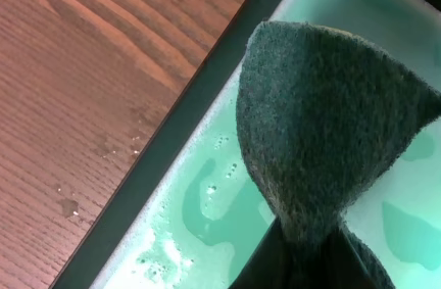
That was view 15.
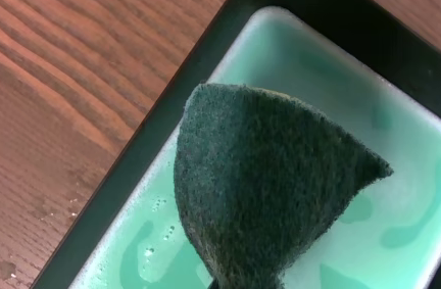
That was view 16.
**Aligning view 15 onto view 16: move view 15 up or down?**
Down.

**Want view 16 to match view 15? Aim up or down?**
Down.

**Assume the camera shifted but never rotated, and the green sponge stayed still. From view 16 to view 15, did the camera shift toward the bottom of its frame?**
Yes.

